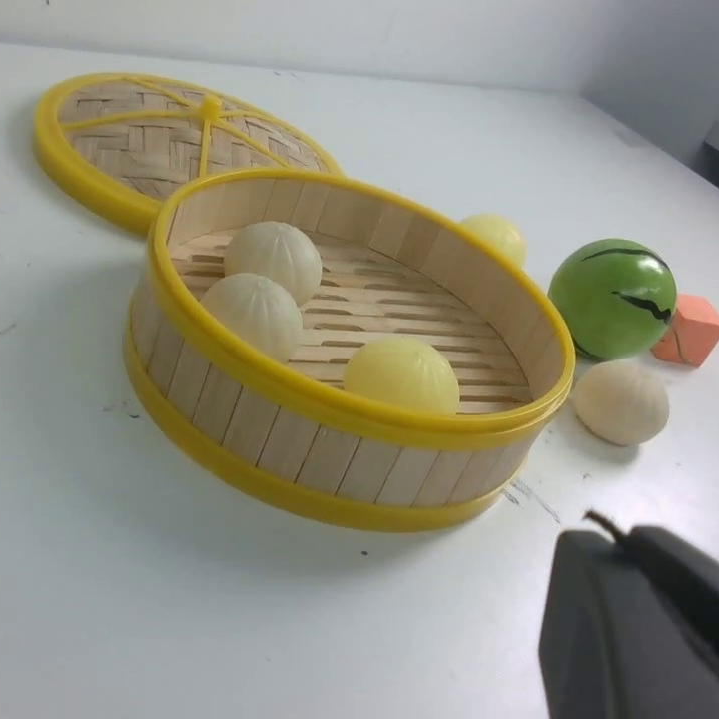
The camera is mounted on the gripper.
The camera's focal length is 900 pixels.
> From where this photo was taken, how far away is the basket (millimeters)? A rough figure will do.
363
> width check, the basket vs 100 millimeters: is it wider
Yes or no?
yes
